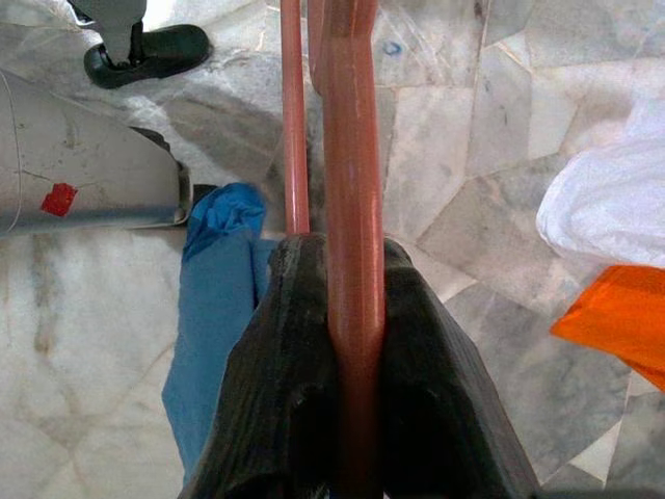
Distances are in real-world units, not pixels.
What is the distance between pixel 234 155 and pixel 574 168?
628 mm

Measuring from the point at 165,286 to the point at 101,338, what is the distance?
139 mm

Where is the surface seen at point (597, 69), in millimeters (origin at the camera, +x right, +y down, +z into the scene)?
(529, -354, 845)

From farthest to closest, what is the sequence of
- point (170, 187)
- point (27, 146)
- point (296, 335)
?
point (170, 187), point (27, 146), point (296, 335)

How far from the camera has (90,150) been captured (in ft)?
0.76

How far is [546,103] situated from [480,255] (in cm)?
32.5

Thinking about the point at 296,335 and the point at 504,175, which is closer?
the point at 296,335

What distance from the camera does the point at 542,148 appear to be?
831 mm

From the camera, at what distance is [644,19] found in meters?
0.86

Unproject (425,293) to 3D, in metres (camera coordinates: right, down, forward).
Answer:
(0.015, 0.008, 0.070)

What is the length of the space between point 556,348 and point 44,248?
974 mm

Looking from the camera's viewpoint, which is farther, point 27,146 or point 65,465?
point 65,465

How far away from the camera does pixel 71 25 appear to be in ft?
2.12

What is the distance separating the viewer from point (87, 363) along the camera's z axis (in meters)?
0.71

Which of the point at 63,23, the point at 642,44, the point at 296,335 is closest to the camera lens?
the point at 296,335

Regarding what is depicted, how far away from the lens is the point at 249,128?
0.71m

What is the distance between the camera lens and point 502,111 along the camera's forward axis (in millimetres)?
808

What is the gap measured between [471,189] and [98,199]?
0.70 meters

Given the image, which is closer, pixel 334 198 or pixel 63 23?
pixel 334 198

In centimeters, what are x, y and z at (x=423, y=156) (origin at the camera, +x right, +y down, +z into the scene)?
(16.5, -16.5, 78.3)

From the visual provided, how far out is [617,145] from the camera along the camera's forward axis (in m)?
0.76

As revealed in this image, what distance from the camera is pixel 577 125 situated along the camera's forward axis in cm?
84.3

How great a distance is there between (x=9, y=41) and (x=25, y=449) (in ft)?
2.17
